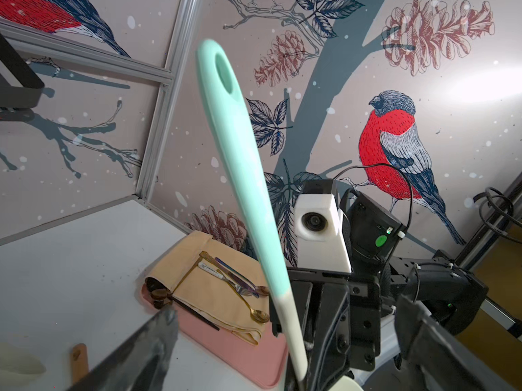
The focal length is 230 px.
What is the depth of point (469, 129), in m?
0.579
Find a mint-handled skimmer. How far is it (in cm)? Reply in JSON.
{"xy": [227, 113], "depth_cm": 8.5}
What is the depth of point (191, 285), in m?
0.607
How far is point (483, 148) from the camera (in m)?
0.580
